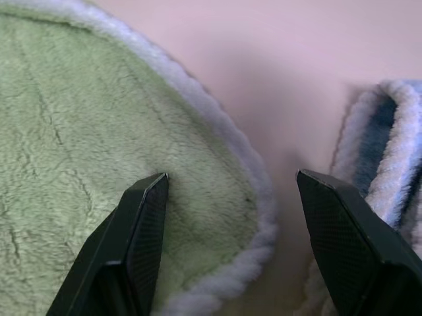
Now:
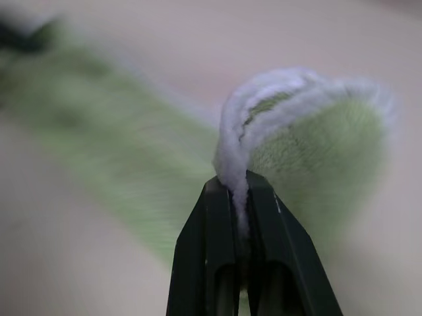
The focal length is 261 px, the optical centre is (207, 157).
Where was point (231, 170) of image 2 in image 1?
moved
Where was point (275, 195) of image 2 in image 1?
on the gripper
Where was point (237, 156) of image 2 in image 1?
moved
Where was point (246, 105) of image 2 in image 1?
moved
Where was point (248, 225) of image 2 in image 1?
on the gripper
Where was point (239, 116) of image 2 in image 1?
moved
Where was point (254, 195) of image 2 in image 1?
on the gripper
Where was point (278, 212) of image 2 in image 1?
on the gripper
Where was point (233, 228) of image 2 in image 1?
on the gripper
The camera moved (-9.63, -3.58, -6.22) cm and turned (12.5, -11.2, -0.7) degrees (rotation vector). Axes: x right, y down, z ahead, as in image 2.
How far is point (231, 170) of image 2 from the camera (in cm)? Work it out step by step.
In image 1: it moved, so can't triangulate
Depth by eye ≈ 7.8 cm
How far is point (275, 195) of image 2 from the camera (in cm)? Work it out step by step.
In image 1: it moves with the camera, so can't triangulate
Depth by eye ≈ 7.1 cm
